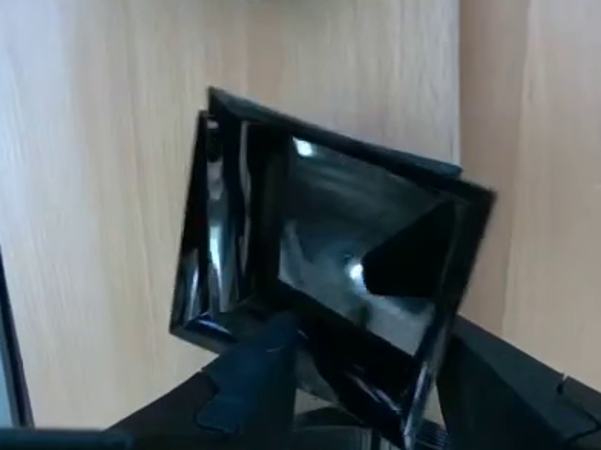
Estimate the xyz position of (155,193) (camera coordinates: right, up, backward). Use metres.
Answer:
(-0.053, 0.011, -0.186)

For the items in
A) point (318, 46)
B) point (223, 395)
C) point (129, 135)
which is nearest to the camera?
point (223, 395)

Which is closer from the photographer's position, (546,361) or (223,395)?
(223,395)

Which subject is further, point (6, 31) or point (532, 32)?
point (6, 31)

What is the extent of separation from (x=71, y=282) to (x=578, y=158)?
0.201m

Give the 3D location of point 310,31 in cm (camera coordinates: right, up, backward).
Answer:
(0.3, 5.9, -15.4)

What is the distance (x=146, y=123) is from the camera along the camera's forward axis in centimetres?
18.3

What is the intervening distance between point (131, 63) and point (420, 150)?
109mm

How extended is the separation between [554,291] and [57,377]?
8.37 inches

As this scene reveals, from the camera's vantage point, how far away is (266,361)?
77 millimetres

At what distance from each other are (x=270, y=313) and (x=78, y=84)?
0.434 feet

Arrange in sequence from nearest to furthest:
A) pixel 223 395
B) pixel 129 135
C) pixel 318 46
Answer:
1. pixel 223 395
2. pixel 318 46
3. pixel 129 135

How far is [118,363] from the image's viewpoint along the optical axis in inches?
8.21

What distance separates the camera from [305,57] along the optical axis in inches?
6.11

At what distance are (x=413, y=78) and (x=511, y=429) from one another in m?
0.105

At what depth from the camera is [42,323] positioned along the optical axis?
0.737 ft

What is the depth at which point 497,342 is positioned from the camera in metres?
0.084

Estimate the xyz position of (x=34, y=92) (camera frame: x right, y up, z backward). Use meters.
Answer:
(-0.106, 0.053, -0.204)

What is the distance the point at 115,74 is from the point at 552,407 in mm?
178

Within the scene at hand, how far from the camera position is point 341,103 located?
0.152 meters

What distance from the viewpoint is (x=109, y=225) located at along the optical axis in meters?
0.198

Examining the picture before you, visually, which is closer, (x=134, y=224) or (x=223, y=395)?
(x=223, y=395)

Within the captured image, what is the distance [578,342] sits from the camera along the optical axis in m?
0.166
